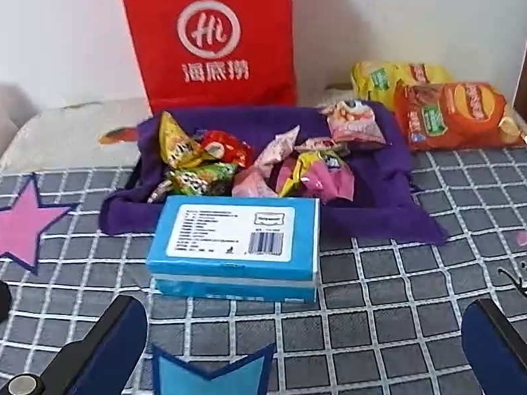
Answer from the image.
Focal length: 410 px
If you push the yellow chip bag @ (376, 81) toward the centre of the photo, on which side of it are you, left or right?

Right.

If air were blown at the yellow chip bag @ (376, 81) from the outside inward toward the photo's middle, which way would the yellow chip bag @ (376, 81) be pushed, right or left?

Left.

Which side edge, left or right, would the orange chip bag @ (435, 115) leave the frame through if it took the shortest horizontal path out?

Right.

